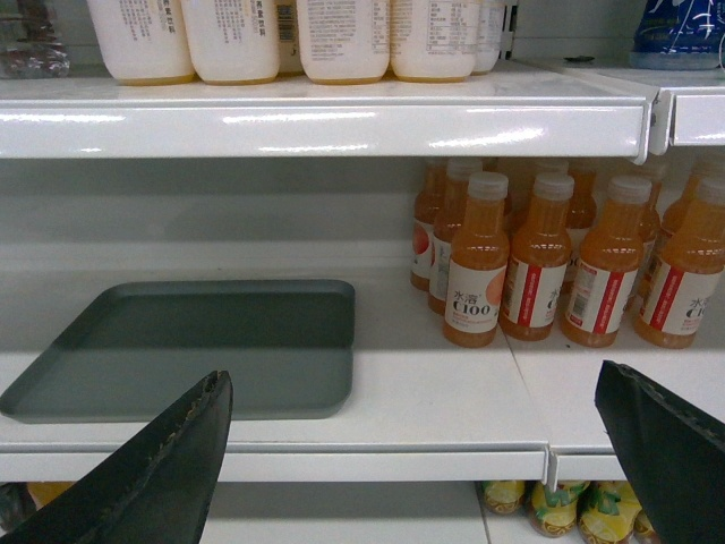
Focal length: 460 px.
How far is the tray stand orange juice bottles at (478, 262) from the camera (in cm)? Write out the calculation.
Real size ≈ 20.1 cm
Opposite edges: (469, 346), (489, 172)
Apparent size = √((489 − 469)² + (346 − 172)²) = 175 px
Depth = focal length × real size / apparent size = 460 × 20.1 / 175 = 52.8 cm
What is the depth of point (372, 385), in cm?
47.8
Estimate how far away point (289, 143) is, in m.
0.27
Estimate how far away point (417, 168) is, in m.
0.64
